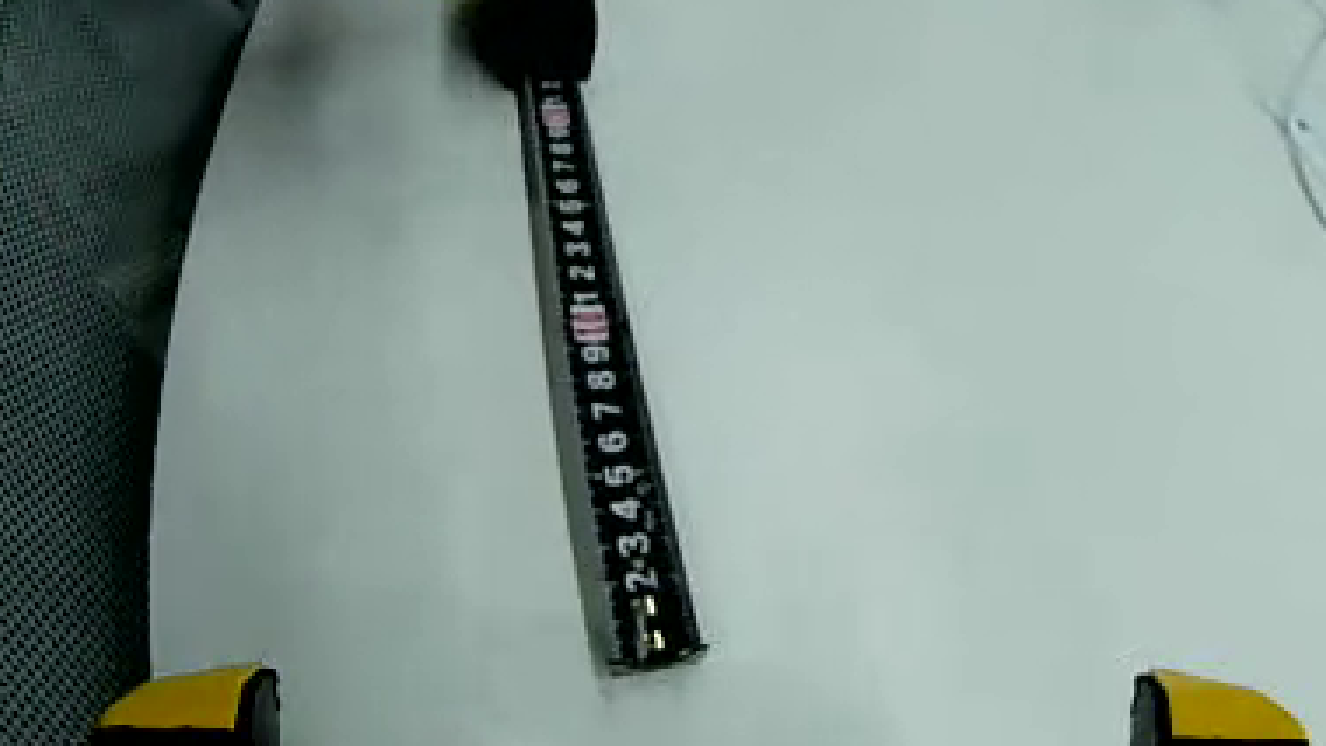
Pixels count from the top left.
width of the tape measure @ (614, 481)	2.6 cm
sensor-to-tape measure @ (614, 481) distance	18.7 cm
